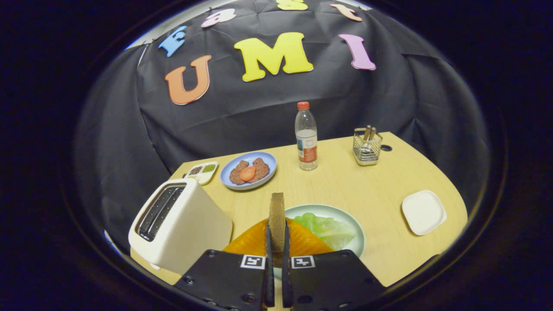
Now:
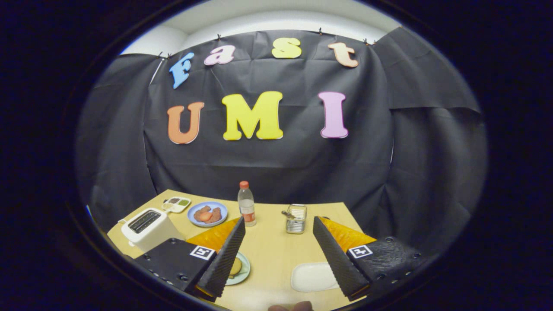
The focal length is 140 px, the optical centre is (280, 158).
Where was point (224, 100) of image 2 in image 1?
[236, 45]
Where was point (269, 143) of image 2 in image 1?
[300, 76]
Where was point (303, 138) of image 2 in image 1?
[336, 69]
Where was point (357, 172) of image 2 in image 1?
[390, 107]
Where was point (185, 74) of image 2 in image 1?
[180, 41]
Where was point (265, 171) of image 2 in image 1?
hidden
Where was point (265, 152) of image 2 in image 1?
[297, 86]
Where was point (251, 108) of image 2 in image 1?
[271, 47]
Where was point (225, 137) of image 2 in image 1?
[245, 79]
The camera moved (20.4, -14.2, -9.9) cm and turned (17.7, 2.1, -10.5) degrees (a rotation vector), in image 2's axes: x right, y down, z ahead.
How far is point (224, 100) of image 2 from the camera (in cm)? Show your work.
Match in image 1: (236, 45)
Lens distortion: too large to triangulate
Estimated depth ≈ 73.6 cm
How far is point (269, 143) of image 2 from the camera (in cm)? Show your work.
Match in image 1: (300, 76)
Lens distortion: too large to triangulate
Estimated depth ≈ 78.7 cm
